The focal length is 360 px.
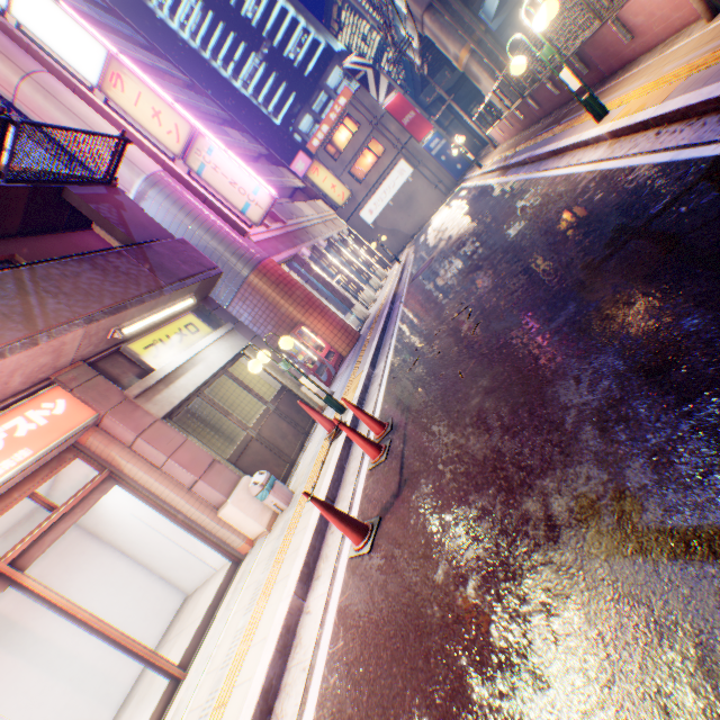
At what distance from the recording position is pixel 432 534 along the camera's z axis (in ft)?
9.80

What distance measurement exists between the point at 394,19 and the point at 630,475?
119 feet

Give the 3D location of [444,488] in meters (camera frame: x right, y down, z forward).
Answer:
(0.77, 1.17, 3.28)

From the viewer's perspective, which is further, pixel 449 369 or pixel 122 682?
pixel 122 682

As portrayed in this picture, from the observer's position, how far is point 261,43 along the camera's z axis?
53.7m

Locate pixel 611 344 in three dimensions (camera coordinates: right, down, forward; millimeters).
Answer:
(1958, -118, 2803)

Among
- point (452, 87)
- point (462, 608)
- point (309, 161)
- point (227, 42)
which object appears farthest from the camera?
point (227, 42)

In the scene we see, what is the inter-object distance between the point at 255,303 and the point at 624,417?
489 inches

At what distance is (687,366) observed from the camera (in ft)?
7.06

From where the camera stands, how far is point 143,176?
12078mm

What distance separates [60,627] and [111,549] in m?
1.39

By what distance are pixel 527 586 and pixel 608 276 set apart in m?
2.93

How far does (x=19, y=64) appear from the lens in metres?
11.4

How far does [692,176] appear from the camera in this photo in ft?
11.4

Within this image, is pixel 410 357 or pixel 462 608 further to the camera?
pixel 410 357

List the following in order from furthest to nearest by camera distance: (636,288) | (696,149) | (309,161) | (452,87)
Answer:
(452,87)
(309,161)
(696,149)
(636,288)

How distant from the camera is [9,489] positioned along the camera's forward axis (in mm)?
4801

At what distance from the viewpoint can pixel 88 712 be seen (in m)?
5.77

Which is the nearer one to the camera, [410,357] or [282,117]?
[410,357]

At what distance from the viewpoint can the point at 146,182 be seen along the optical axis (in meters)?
12.1

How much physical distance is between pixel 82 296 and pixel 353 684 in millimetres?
6241

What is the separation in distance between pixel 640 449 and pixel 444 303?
6089 mm

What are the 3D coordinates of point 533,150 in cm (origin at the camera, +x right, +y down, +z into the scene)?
(520, -628, 1077)
